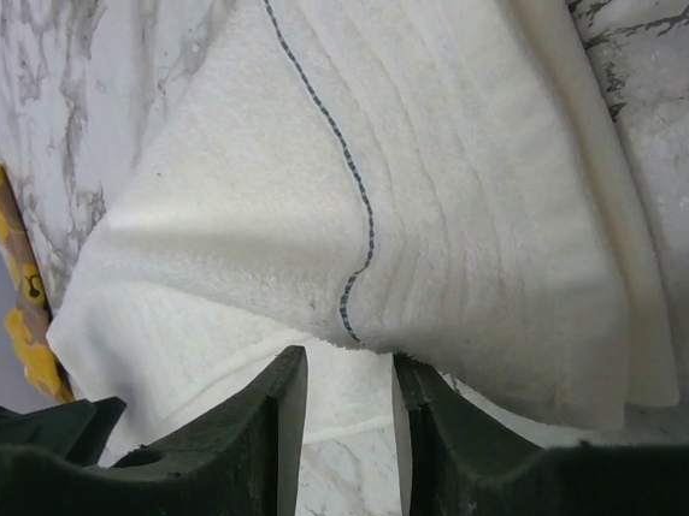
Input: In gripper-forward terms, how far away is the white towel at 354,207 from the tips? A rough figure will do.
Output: 0.04 metres forward.
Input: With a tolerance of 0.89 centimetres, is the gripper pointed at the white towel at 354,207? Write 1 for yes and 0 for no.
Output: 0
